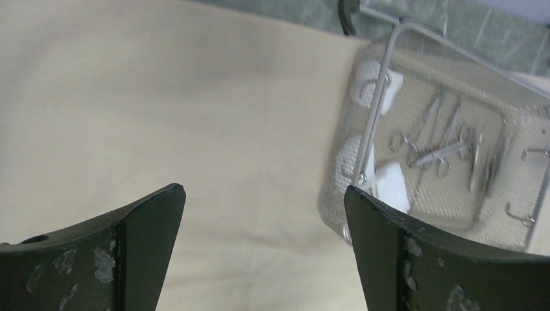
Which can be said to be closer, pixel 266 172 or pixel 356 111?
pixel 266 172

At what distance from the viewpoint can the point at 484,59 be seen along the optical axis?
428mm

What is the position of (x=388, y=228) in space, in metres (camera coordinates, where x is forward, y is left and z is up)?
(0.092, -0.038, -0.024)

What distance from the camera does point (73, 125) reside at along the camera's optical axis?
0.838ft

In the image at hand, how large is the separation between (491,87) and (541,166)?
6.17 inches

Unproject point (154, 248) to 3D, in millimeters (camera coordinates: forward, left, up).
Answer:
(114, 49, -37)

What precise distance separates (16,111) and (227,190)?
0.664ft

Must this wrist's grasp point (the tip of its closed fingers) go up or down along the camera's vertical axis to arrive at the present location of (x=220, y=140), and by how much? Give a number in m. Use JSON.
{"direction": "up", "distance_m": 0.035}

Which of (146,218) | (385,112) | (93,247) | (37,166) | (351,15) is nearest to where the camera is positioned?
(93,247)

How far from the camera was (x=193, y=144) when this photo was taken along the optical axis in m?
0.295

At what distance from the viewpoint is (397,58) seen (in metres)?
0.369

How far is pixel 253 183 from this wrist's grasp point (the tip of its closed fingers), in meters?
0.176

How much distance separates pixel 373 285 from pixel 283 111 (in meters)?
0.242

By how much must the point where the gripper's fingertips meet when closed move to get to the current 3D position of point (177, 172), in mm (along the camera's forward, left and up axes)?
(144, 95, 2)

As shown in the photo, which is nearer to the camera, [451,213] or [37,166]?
[37,166]

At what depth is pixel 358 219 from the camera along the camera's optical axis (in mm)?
124

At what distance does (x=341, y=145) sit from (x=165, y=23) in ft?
0.764

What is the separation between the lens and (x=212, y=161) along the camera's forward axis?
11.98 inches

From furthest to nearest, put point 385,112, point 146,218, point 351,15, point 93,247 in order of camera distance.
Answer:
point 385,112
point 351,15
point 146,218
point 93,247

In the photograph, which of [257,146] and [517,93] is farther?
[517,93]

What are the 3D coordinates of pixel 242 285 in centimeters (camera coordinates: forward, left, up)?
(34.0, 3.8, -15.6)

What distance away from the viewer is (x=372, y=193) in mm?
376

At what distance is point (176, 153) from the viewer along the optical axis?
0.290m

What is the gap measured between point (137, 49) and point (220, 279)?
264mm

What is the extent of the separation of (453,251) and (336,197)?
0.863 ft

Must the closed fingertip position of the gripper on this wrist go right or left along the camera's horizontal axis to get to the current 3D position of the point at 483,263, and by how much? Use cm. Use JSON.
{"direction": "right", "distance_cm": 4.4}

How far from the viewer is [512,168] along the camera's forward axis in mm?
486
